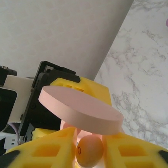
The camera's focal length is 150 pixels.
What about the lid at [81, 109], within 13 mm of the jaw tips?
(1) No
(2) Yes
1
